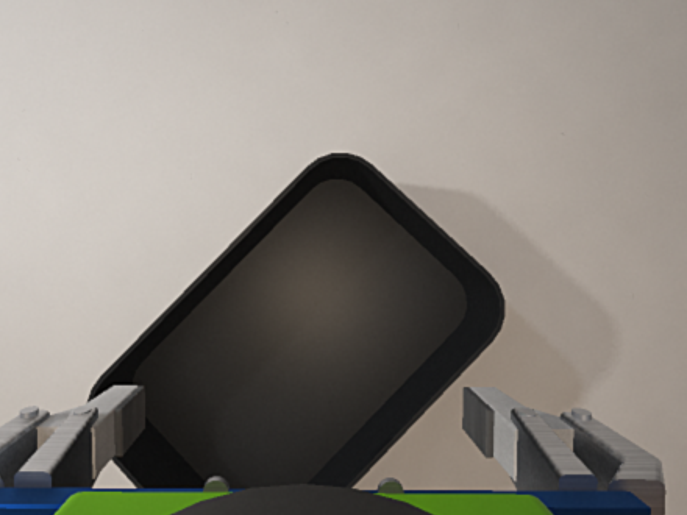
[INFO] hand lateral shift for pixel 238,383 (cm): left: 4
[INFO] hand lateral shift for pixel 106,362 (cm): left: 12
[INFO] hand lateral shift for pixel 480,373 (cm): right: 10
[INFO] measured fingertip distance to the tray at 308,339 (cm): 10
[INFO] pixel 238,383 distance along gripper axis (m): 0.10
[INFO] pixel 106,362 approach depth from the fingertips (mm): 106
